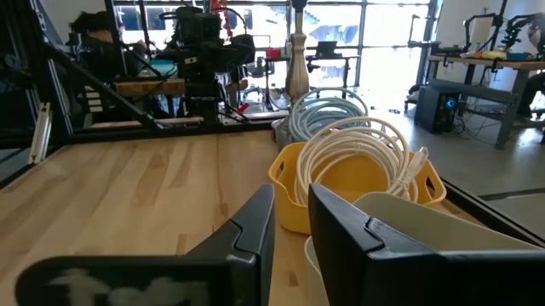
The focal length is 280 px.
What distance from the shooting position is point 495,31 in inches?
117.49

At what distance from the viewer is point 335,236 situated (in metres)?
0.081

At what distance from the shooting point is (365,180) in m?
0.405

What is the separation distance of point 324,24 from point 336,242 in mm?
4824

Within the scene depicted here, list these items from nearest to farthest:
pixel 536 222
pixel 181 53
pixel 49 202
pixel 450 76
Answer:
pixel 49 202 < pixel 181 53 < pixel 536 222 < pixel 450 76

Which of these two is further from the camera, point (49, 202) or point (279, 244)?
point (49, 202)

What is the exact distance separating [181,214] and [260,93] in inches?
147.83

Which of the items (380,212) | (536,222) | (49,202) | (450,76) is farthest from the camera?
(450,76)

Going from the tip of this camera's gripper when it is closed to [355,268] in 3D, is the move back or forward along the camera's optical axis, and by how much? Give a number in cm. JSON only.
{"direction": "back", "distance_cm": 4.0}

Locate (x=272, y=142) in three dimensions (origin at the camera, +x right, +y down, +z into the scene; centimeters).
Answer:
(0.4, -2.3, 67.7)

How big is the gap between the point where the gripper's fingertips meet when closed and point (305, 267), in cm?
22.8

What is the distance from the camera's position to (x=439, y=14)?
12.622 ft

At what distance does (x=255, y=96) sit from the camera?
4.071 m

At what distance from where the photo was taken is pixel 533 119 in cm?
289.9

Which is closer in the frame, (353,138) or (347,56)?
(353,138)

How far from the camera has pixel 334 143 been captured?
0.386 meters

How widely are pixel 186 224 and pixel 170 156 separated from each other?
0.259m

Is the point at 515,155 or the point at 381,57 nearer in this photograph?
the point at 515,155

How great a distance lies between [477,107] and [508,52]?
62.1 cm

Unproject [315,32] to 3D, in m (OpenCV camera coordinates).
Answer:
(0.711, -1.910, 4.422)

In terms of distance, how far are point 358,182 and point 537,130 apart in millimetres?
3888

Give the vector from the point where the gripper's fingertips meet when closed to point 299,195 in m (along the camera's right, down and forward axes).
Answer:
(0.027, 0.040, 0.260)

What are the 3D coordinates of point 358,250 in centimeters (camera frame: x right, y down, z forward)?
(2.1, 2.4, 6.6)

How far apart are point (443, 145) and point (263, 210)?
3.395 m

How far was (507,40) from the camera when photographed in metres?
2.927

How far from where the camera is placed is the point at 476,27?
2.926 m

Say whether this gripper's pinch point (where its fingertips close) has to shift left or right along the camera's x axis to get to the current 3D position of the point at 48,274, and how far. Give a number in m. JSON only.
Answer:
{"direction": "left", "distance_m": 0.040}
